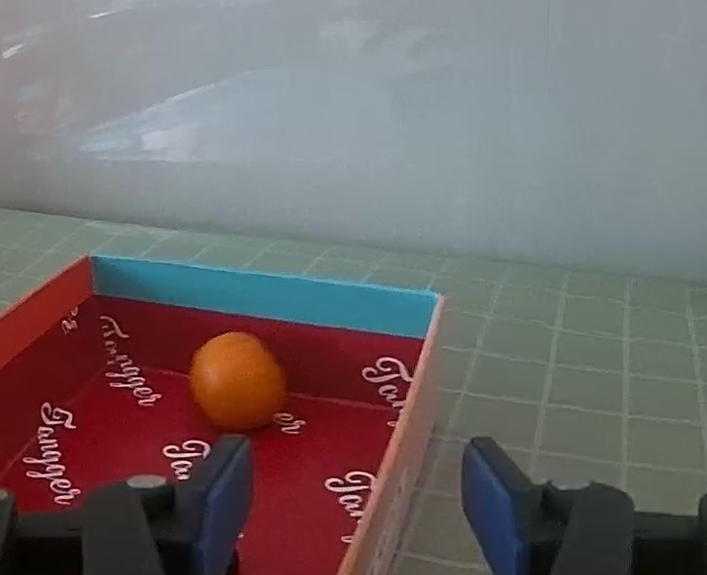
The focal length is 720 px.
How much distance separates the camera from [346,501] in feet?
0.845

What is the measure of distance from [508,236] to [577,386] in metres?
0.163

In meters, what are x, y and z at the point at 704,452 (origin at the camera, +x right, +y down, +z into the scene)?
(0.146, 0.069, 0.272)

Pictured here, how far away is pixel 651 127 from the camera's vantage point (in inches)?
15.84

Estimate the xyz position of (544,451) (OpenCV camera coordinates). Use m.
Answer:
(0.077, 0.066, 0.281)

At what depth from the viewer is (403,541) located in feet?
0.792

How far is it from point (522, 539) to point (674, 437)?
0.223 m

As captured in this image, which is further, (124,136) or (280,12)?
(124,136)

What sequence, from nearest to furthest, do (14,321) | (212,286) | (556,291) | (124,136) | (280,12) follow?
(14,321), (212,286), (556,291), (280,12), (124,136)

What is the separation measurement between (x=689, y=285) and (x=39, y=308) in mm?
355

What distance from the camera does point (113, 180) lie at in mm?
556

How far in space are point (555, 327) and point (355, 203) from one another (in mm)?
179

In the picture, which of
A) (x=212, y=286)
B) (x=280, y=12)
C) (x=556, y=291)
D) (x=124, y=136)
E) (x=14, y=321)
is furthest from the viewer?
(x=124, y=136)

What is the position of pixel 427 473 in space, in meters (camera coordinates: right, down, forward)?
(0.028, 0.071, 0.274)

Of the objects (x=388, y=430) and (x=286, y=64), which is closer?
(x=388, y=430)

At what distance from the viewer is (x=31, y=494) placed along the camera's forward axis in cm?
25.5

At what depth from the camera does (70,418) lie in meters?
0.300

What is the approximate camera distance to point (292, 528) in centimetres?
24.5

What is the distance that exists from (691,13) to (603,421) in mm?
243

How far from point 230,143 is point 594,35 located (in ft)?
0.852

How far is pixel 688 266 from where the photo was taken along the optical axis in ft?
1.400

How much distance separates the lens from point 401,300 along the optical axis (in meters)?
0.285

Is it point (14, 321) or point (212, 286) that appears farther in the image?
point (212, 286)
